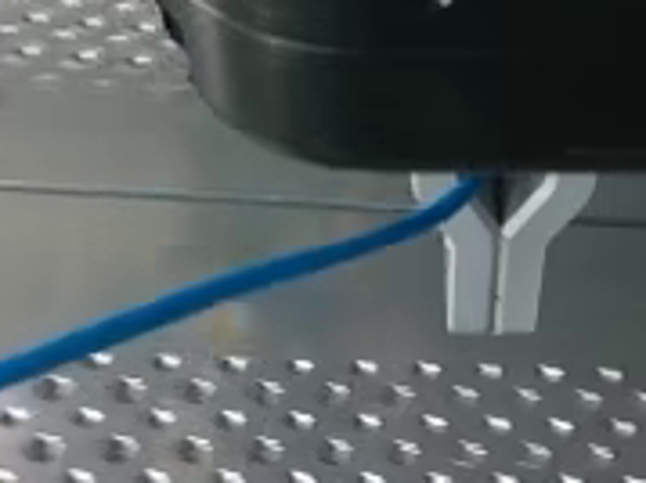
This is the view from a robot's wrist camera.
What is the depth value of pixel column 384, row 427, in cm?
32.5 cm
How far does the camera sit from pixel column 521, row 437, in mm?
328 mm
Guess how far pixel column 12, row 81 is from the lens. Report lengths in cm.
40.8 cm
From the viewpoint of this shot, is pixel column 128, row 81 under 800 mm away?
yes
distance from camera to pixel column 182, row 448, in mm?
314 mm
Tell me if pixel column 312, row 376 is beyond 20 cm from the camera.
yes
